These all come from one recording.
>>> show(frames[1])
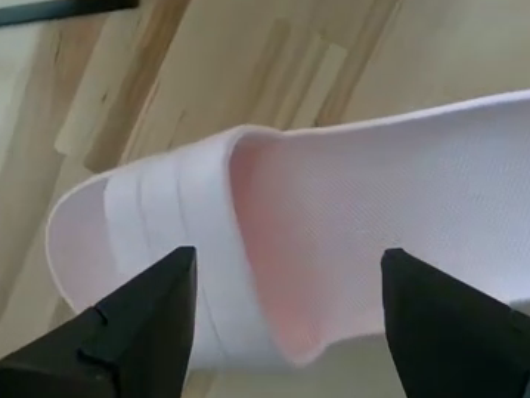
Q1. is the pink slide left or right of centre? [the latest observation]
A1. right

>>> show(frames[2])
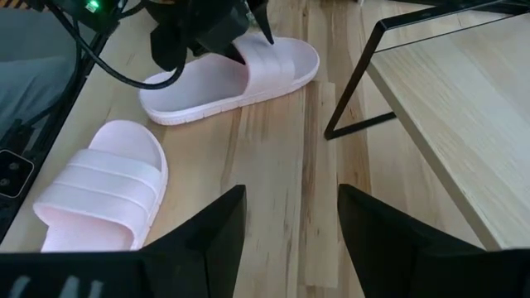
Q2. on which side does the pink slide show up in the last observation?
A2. left

